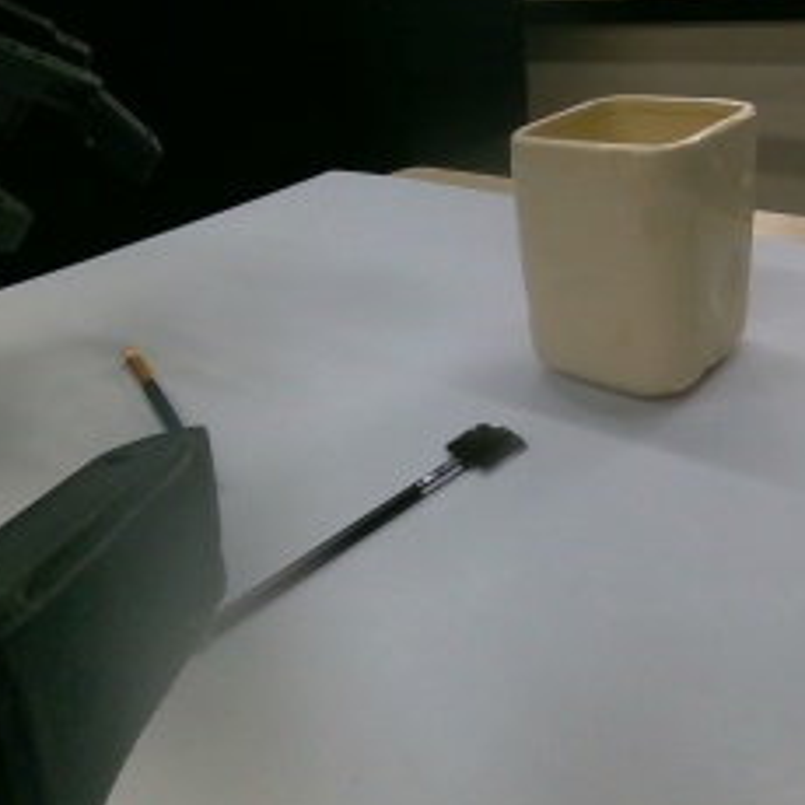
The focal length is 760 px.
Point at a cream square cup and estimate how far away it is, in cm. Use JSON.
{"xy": [631, 246], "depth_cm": 28.8}
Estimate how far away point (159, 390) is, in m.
0.377
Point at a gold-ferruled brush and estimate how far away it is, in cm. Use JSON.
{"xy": [148, 386], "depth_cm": 38.1}
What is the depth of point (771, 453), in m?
0.290
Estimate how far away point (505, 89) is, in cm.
139.8
